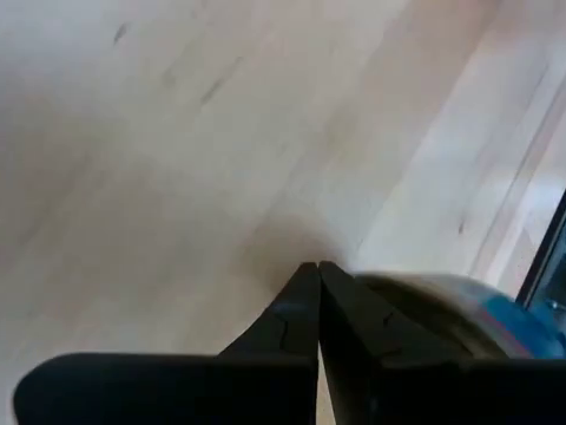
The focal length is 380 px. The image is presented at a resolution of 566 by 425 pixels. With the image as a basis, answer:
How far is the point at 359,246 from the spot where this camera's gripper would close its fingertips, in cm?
4.5

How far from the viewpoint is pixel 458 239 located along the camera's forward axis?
201 millimetres

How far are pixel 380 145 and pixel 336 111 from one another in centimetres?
2.7

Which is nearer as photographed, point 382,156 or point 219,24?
point 219,24

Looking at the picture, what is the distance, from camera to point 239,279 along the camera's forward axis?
114 millimetres

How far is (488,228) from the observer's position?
223mm

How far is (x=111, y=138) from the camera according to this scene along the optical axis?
8.4cm

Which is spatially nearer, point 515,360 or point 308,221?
point 515,360

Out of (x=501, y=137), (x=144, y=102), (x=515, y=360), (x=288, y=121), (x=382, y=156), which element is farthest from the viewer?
(x=501, y=137)

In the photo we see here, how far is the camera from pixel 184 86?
93 mm

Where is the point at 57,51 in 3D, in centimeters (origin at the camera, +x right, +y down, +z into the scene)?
(-4.5, -3.2, 7.5)

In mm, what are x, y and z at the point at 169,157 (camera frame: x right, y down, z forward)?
(-28, -13, 93)

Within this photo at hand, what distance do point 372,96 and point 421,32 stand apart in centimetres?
3.8

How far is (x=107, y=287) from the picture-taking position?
8.9 centimetres

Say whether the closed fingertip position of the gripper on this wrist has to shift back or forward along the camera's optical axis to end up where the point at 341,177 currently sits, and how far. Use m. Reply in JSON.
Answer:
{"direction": "forward", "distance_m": 0.025}

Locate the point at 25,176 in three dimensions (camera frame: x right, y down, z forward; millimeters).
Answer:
(-52, -7, 75)

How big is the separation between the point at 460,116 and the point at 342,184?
0.083 m

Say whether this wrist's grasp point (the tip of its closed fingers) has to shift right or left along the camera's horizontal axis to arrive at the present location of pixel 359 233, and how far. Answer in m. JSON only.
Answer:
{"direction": "right", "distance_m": 0.022}

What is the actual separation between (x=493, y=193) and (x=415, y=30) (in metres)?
0.115

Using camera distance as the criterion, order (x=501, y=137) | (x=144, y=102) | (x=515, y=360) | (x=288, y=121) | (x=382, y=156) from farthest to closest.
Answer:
(x=501, y=137) → (x=382, y=156) → (x=288, y=121) → (x=144, y=102) → (x=515, y=360)

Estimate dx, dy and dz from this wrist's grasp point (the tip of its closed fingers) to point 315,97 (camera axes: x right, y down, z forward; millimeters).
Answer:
(3, -56, 10)

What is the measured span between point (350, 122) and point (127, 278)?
0.087 metres

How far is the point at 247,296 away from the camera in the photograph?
0.117 metres

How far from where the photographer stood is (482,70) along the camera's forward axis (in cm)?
18.6

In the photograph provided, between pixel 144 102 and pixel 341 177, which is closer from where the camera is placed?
pixel 144 102

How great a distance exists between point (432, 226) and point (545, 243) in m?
0.178

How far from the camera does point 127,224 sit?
90mm
